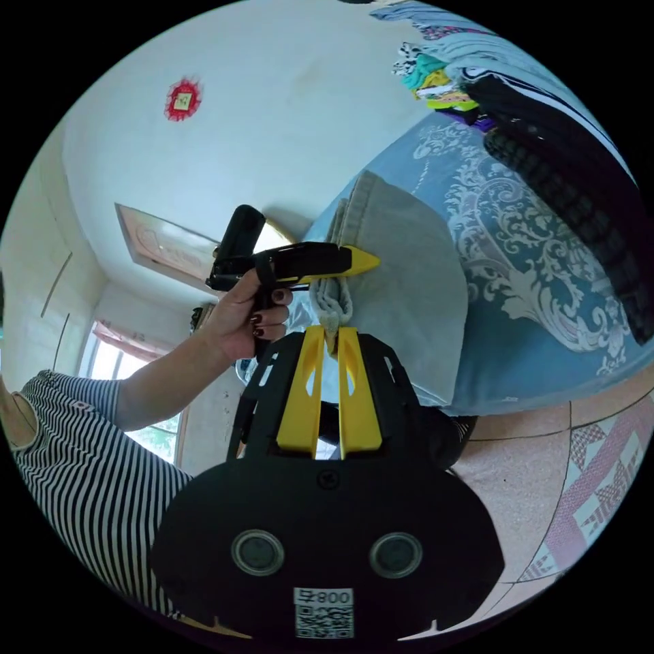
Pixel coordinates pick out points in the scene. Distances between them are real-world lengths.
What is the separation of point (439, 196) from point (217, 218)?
165.3cm

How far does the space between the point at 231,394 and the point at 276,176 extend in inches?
146.15

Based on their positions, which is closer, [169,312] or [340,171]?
[340,171]

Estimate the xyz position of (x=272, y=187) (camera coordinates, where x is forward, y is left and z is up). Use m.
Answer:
(1.032, 0.386, 0.971)

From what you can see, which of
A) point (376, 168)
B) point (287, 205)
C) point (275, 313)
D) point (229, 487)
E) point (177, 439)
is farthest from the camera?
point (177, 439)

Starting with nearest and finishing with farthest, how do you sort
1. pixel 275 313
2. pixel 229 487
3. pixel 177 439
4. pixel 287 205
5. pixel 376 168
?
pixel 229 487
pixel 275 313
pixel 376 168
pixel 287 205
pixel 177 439

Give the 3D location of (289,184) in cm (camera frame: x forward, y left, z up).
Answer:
(101.0, 26.4, 95.9)

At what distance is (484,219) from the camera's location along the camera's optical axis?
0.25m

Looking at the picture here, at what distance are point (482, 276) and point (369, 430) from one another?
313mm

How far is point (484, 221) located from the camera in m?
0.25

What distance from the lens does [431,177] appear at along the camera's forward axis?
0.41 meters

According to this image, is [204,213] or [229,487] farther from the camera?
[204,213]

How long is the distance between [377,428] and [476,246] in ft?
1.18

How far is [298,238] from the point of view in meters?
1.43

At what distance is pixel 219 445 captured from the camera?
2943 millimetres

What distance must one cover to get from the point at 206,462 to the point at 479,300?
14.411 ft

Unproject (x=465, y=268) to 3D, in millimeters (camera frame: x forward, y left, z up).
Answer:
(270, -233, 109)

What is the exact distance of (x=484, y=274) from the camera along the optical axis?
0.775 feet

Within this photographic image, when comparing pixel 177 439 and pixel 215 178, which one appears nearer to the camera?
pixel 215 178

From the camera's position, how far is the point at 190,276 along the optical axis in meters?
2.31

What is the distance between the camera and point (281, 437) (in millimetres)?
61

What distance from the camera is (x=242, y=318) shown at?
0.601ft

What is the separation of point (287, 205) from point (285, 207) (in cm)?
2.8
